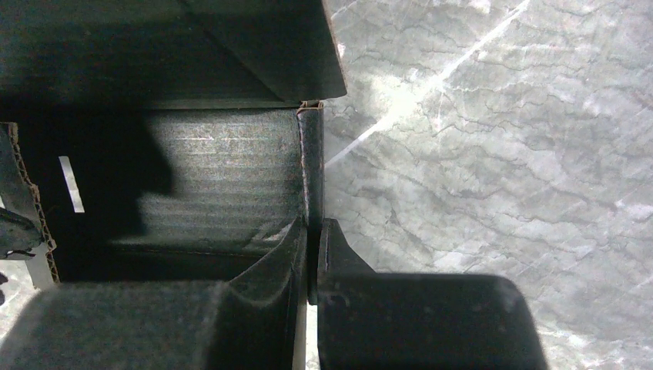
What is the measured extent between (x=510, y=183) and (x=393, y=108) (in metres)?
0.058

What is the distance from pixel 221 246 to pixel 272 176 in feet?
0.156

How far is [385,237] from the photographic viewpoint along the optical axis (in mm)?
155

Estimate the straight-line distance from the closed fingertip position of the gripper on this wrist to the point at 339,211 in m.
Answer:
0.012

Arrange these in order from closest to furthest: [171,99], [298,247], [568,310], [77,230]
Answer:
[298,247]
[171,99]
[568,310]
[77,230]

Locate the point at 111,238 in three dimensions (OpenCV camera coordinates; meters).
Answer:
(-0.117, 0.029, 0.175)

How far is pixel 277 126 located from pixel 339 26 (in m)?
0.048

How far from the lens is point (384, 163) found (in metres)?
0.146

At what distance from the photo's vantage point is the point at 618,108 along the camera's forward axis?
4.94 inches

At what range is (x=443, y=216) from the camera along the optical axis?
0.486 ft

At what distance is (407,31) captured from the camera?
0.425 ft

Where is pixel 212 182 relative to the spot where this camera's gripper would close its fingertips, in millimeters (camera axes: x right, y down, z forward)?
(-51, -19, 9)

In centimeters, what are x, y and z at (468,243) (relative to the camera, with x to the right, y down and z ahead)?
(6.1, 2.7, 15.0)

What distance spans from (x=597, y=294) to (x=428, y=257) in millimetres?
76

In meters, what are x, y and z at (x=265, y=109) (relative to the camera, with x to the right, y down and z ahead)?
(-0.029, -0.032, 0.143)

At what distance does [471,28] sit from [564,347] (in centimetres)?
15.1

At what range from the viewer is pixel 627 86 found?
0.123 meters

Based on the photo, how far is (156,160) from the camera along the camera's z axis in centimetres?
15.8

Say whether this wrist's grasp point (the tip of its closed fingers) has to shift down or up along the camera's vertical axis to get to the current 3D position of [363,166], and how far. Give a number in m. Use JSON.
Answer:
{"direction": "up", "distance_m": 0.026}

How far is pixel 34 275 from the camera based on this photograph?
0.533 feet

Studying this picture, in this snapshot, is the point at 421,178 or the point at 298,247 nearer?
the point at 298,247

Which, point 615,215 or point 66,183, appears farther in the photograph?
point 66,183

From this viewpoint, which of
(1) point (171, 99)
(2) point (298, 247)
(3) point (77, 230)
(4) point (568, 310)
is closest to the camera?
(2) point (298, 247)

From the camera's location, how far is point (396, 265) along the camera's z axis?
0.519 ft

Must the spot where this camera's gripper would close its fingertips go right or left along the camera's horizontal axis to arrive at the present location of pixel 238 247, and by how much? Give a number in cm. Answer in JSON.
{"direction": "left", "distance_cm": 4.1}

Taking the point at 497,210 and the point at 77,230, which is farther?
the point at 77,230
